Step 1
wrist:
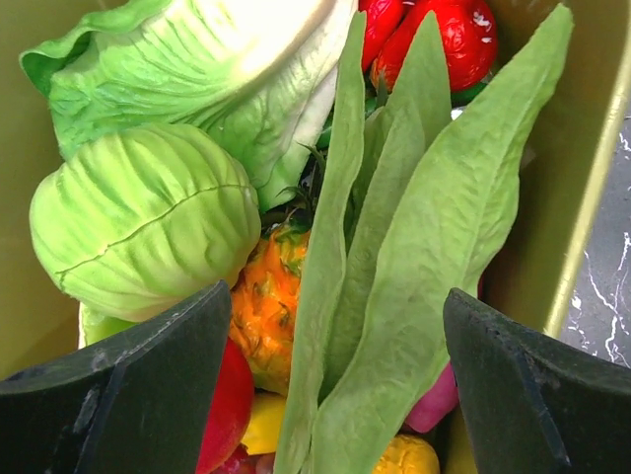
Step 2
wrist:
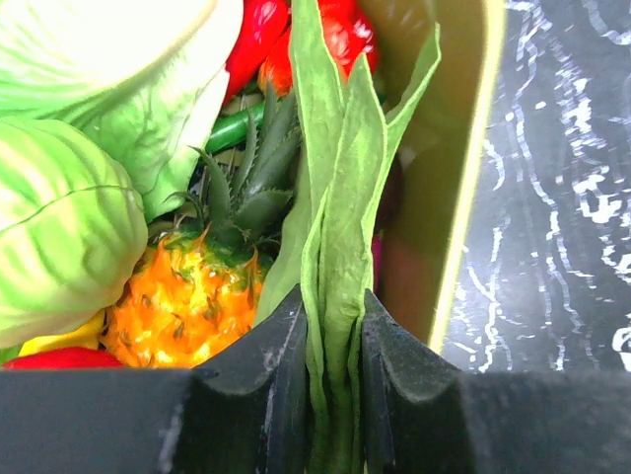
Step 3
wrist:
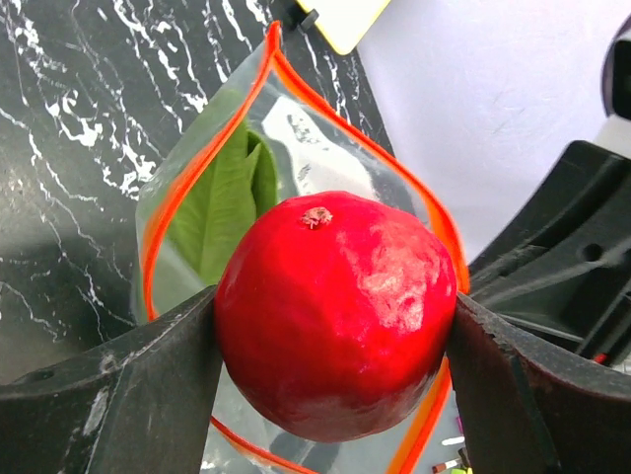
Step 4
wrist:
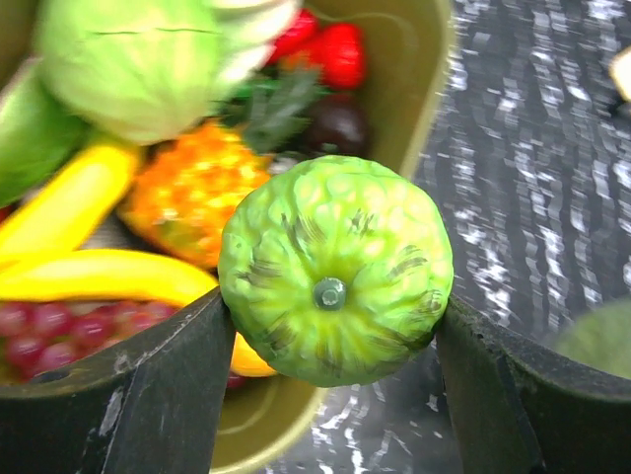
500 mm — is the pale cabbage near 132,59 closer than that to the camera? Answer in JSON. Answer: {"estimate": true}
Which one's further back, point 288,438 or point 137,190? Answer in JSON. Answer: {"estimate": "point 137,190"}
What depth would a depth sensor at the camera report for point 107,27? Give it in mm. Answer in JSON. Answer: {"estimate_mm": 212}
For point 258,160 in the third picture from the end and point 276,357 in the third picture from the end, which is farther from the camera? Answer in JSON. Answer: {"estimate": "point 258,160 in the third picture from the end"}
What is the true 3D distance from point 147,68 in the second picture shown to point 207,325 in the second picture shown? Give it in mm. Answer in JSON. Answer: {"estimate_mm": 124}
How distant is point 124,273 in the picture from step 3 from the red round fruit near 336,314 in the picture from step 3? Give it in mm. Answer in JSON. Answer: {"estimate_mm": 312}
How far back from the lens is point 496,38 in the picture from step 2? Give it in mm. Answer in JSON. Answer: {"estimate_mm": 156}
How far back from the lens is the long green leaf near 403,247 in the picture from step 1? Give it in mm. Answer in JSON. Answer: {"estimate_mm": 154}
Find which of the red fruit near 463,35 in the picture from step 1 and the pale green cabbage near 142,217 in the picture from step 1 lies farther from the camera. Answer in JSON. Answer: {"estimate": "red fruit"}
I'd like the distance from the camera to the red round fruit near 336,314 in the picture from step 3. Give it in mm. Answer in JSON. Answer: {"estimate_mm": 102}
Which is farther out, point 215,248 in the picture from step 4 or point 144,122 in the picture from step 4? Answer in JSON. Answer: {"estimate": "point 215,248 in the picture from step 4"}
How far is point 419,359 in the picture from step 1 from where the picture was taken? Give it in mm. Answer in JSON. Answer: {"estimate_mm": 167}
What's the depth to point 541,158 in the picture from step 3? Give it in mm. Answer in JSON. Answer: {"estimate_mm": 699}
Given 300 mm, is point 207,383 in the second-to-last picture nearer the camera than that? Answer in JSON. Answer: {"estimate": true}
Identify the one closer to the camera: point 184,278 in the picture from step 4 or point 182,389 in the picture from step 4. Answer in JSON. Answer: {"estimate": "point 182,389 in the picture from step 4"}
